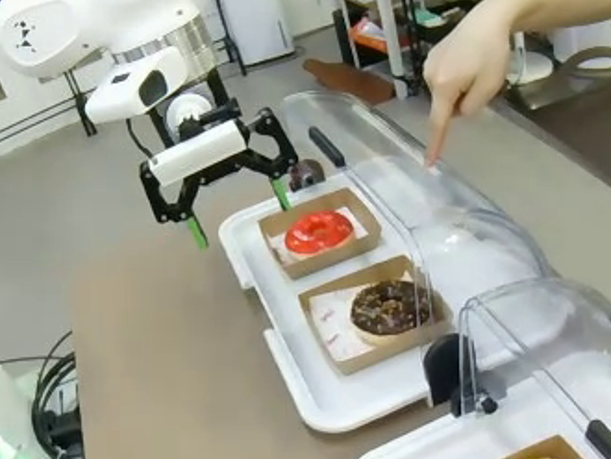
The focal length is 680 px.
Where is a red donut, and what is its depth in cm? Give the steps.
Location: (317, 232)
Edge pixels: (285, 243), (348, 221)
Size in the image = sqrt((348 - 285)^2 + (243 - 221)^2) = 67 px
Real size: about 8.7 cm
Depth = focal length * real size / size in the image = 680 * 8.7 / 67 = 88.3 cm
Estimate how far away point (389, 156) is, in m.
0.701
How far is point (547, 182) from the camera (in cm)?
235.0
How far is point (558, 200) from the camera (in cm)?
225.3
